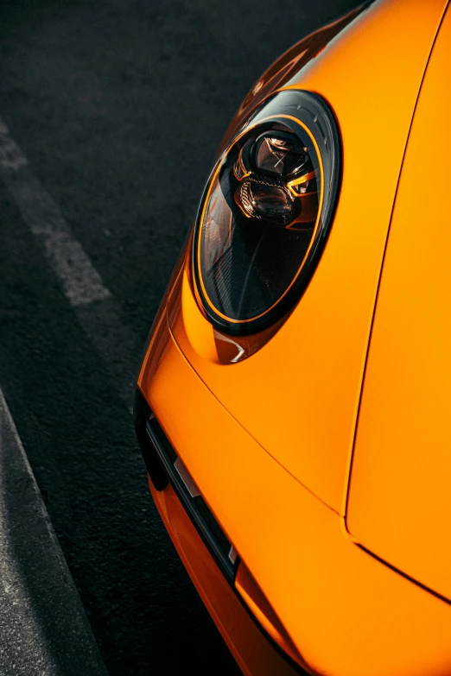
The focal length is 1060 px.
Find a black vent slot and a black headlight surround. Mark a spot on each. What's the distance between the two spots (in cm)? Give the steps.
Black vent slot: at (182, 485), depth ~ 143.1 cm
Black headlight surround: at (330, 163), depth ~ 139.8 cm
Difference in the image plane ~ 47.3 cm
Depth difference = 143.1 - 139.8 = 3.3 cm
Total distance = sqrt(difference in the image plane**2 + depth difference**2) = sqrt(47.3**2 + 3.3**2) = 47.4 cm
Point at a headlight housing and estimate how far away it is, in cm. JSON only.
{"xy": [267, 212], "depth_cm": 143.3}
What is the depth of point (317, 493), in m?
1.28
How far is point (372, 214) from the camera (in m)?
1.36
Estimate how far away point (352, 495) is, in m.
1.27
